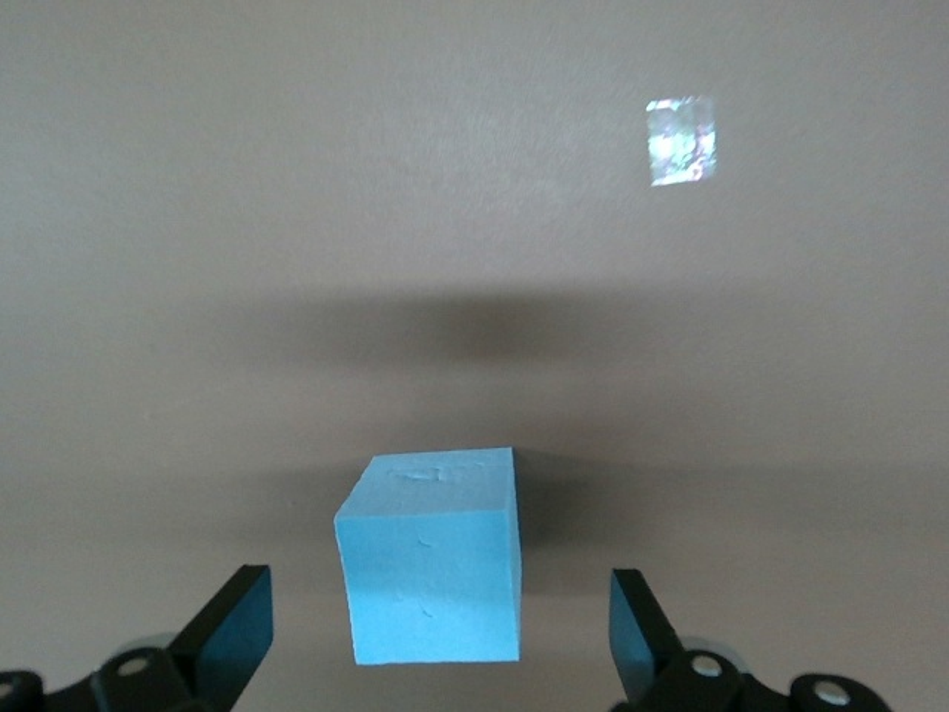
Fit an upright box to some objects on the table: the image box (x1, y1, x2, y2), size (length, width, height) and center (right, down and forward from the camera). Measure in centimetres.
- blue cube: [335, 448, 520, 665], [6.0, 5.5, 7.1], [-1.2, 7.0, 22.4] cm

